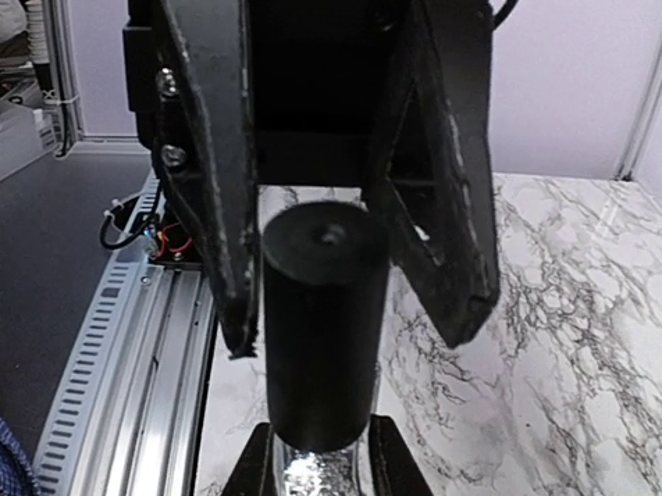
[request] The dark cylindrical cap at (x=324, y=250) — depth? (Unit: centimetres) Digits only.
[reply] 5.1
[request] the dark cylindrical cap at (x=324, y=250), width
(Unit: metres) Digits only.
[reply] 0.013
